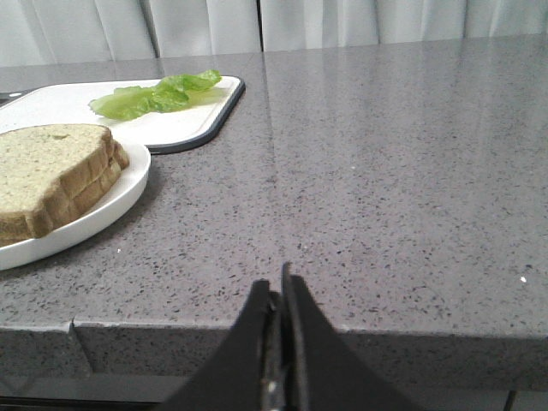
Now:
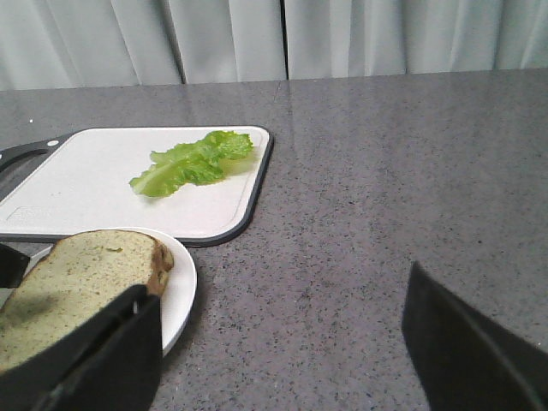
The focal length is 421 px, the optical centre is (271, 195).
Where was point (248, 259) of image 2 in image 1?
[211, 160]
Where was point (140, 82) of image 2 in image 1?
[114, 58]
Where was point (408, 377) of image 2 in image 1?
[379, 228]
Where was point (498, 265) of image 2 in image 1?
[474, 150]
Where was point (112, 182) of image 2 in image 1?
[72, 116]
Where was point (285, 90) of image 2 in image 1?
[259, 58]
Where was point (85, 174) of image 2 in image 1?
[44, 111]
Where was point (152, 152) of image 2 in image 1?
[117, 88]
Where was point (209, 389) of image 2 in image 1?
[157, 248]
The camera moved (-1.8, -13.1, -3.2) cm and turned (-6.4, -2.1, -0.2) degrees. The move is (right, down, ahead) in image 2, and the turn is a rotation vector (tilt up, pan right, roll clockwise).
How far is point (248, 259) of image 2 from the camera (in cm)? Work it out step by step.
Same point in image 1: (211, 160)
Lens distortion: small
Corrected for the turn = (211, 160) rotated by (6.4, 2.1, 0.2) degrees = (226, 112)
Disparity in y = 112 - 259 = -147 px
Pixels from centre = 112 - 195 = -83 px
Depth = (focal length * move down - pixels from centre * move ahead) / disparity = (421 * (-13.1) - (-83) * (-3.2)) / (-147) = (-5515.1 - 265.6) / (-147) = -5780.7 / (-147) = 39.3 cm
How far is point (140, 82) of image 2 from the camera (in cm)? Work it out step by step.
Same point in image 1: (114, 58)
Lens distortion: small
Corrected for the turn = (114, 58) rotated by (6.4, 2.1, 0.2) degrees = (125, 5)
Disparity in y = 5 - 82 = -77 px
Pixels from centre = 5 - 195 = -190 px
Depth = (focal length * move down - pixels from centre * move ahead) / disparity = (421 * (-13.1) - (-190) * (-3.2)) / (-77) = (-5515.1 - 608) / (-77) = -6123.1 / (-77) = 79.5 cm
